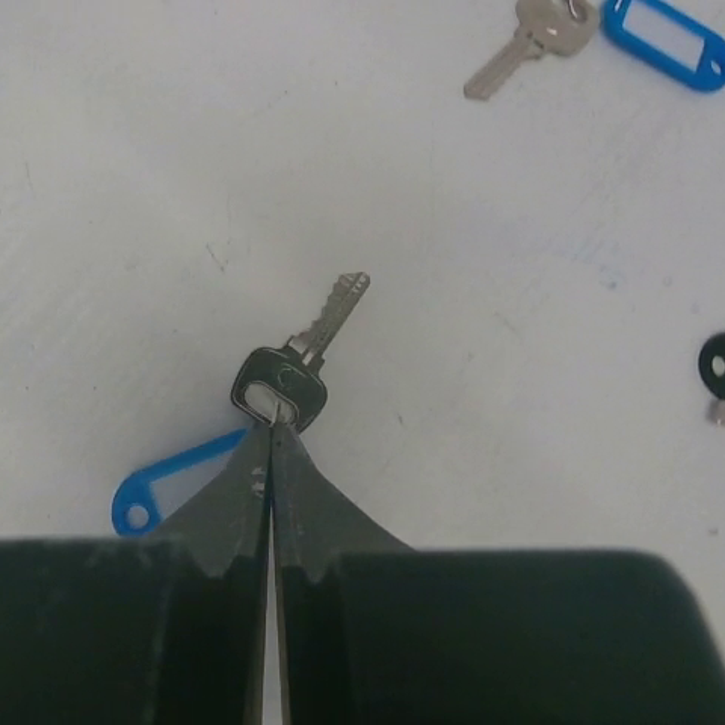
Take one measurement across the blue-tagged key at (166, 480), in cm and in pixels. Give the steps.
Physical span ≈ 3.5 cm
Endpoints: (113, 526), (216, 438)
Apparent span = sqrt((216 - 113)^2 + (526 - 438)^2) = 135 px
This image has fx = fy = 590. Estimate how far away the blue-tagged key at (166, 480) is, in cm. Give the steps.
Depth = focal length * physical span / apparent span = 590 * 3.5 / 135 = 15.3 cm
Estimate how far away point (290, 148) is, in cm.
17.3
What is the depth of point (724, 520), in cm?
16.9
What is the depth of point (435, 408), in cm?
16.5
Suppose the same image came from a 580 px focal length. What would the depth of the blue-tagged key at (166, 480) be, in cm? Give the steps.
Depth = focal length * physical span / apparent span = 580 * 3.5 / 135 = 15.0 cm
